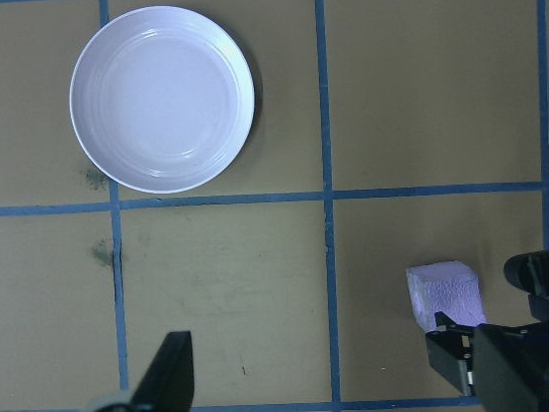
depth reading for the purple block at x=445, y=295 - 17.7 in
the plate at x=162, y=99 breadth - 7.9 in
